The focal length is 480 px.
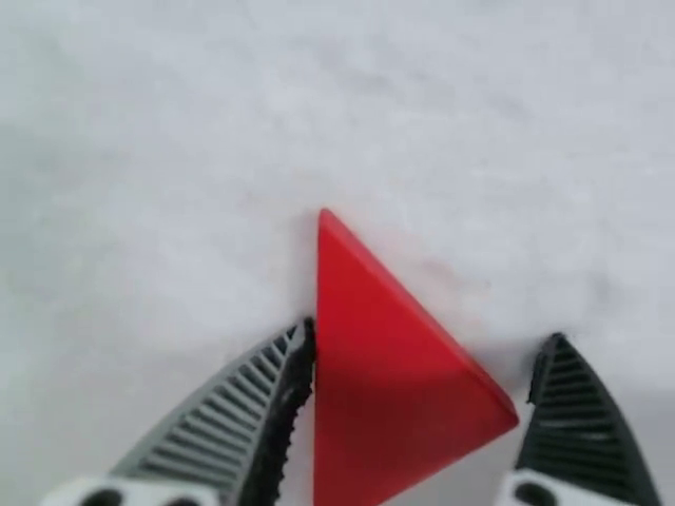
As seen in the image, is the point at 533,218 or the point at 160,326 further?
the point at 160,326

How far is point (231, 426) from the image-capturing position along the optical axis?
0.291 feet

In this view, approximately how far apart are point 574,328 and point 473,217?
3.9 centimetres

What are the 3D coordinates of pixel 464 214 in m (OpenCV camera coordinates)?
(0.029, -0.009, 0.109)

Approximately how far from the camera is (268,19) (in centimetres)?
9.7

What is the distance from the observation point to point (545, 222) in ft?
0.353

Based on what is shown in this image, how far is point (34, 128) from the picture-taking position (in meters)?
0.110

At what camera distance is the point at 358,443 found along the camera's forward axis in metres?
0.127

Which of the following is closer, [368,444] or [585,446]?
[585,446]

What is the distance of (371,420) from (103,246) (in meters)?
0.081

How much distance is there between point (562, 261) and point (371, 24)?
0.222 ft

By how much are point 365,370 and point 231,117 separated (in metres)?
0.068

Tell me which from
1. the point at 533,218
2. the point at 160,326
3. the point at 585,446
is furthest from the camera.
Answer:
the point at 160,326

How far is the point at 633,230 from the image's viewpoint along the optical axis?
0.349ft

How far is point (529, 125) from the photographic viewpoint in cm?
10.0

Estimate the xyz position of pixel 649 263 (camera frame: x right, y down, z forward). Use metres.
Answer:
(0.071, 0.002, 0.109)

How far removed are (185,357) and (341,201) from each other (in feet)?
0.207

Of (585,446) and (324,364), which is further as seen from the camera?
(324,364)

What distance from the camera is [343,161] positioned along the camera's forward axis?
107mm

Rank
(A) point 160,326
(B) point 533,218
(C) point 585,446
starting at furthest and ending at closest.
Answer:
(A) point 160,326
(B) point 533,218
(C) point 585,446

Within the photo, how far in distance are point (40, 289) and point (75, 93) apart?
5.4 cm

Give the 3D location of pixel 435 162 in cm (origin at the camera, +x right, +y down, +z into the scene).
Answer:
(2.1, -2.0, 10.5)

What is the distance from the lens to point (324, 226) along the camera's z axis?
0.357 ft
